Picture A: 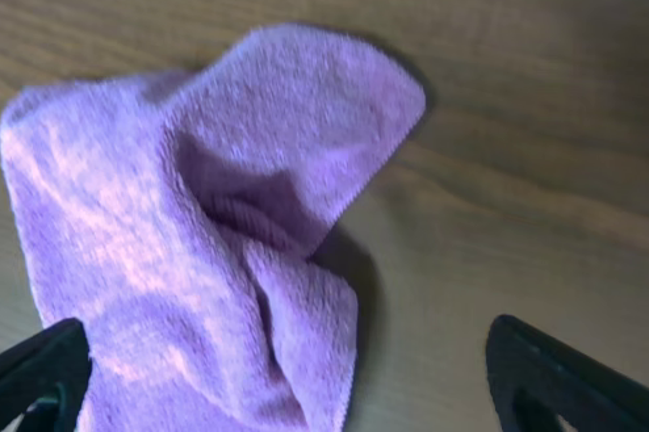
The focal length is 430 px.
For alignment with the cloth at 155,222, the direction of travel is left.
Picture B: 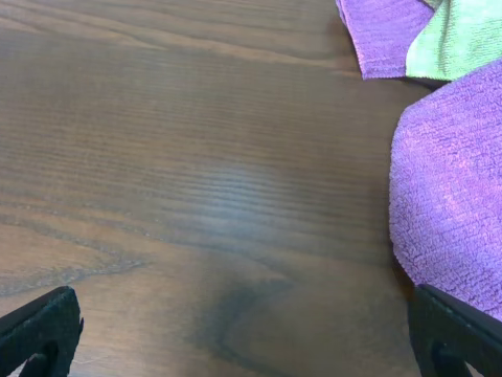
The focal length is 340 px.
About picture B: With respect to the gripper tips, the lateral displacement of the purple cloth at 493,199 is 6 inches right.
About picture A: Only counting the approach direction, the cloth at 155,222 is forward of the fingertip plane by 5 inches.
